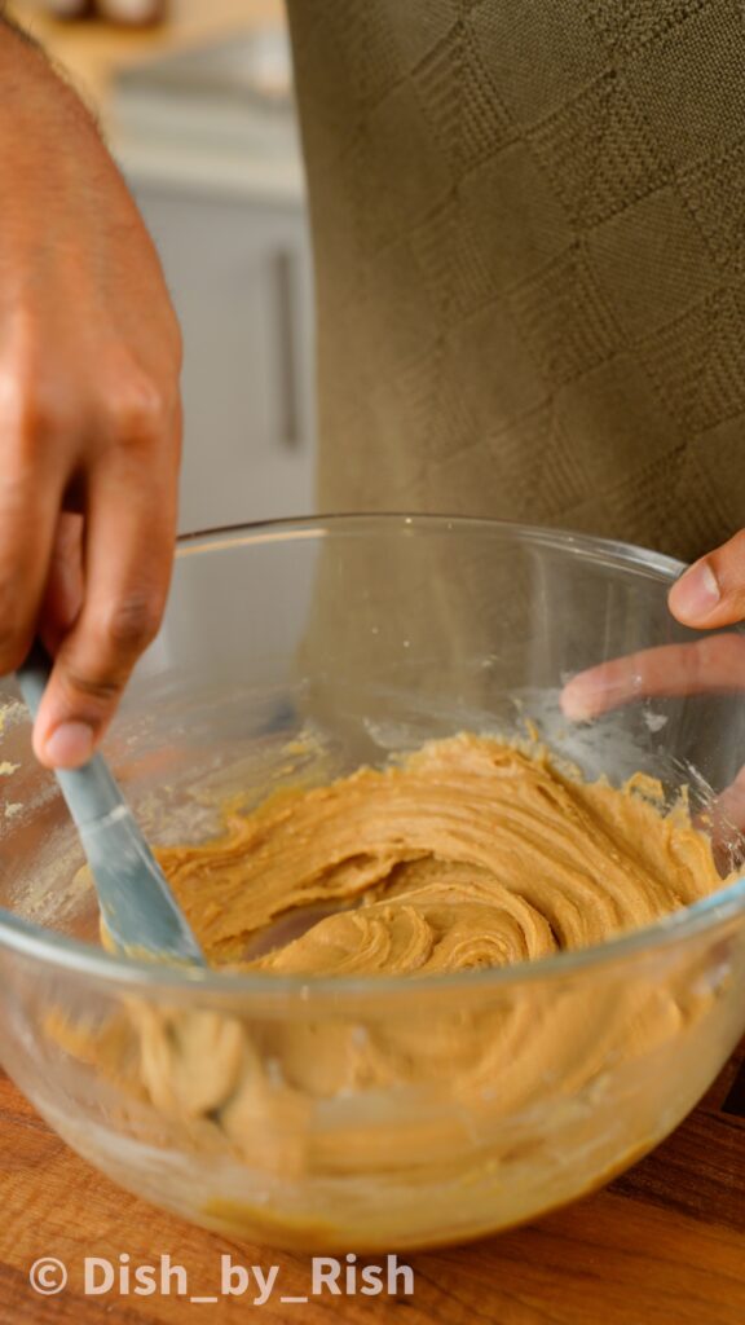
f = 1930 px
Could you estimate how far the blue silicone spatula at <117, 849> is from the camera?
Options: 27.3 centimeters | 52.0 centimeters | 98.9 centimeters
52.0 centimeters

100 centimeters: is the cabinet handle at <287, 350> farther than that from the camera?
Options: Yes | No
Yes

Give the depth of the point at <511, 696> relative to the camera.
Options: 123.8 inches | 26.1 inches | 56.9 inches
26.1 inches

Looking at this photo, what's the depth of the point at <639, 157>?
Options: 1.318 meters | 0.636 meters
0.636 meters

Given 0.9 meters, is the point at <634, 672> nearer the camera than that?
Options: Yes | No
Yes

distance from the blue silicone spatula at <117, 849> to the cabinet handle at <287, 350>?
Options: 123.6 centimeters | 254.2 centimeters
123.6 centimeters

